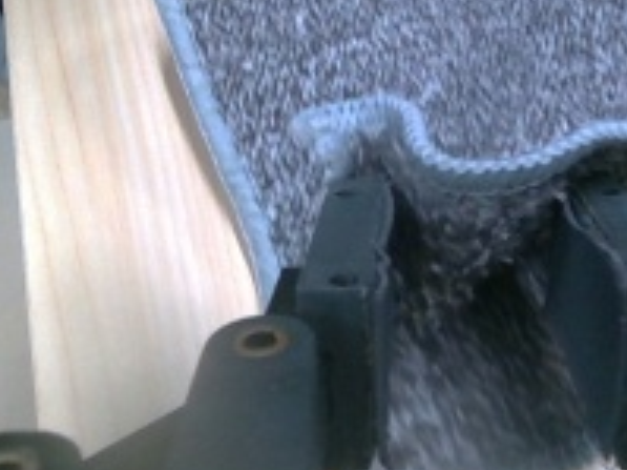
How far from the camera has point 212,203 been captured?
15.8 cm

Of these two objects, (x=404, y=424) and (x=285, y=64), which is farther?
(x=285, y=64)

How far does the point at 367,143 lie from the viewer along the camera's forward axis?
12.4 centimetres

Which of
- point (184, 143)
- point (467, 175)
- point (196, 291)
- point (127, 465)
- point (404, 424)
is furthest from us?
point (184, 143)

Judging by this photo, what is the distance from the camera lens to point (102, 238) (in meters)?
0.161

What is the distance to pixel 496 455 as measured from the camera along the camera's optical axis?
117 mm

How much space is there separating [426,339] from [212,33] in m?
0.094

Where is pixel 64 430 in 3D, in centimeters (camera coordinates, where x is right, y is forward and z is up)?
(-4.7, 14.1, -3.7)

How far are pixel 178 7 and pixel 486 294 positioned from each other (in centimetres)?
10.5

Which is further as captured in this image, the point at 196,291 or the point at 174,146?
the point at 174,146

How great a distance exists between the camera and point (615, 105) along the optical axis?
0.416 ft

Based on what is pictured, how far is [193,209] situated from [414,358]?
0.070 metres

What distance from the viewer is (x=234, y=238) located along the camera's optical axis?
0.499ft

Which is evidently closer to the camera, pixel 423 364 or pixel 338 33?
pixel 423 364

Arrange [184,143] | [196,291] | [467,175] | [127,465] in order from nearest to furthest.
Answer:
1. [127,465]
2. [467,175]
3. [196,291]
4. [184,143]

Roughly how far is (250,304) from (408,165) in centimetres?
5.1

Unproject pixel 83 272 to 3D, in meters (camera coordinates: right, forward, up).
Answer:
(-0.049, 0.158, -0.008)

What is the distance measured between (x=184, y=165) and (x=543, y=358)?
0.316 feet

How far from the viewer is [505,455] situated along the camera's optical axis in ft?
0.383

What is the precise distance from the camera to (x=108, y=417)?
0.139 m

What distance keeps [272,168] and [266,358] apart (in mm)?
80

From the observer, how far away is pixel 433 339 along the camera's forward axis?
0.360ft

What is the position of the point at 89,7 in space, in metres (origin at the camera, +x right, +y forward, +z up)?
(-0.063, 0.202, 0.065)
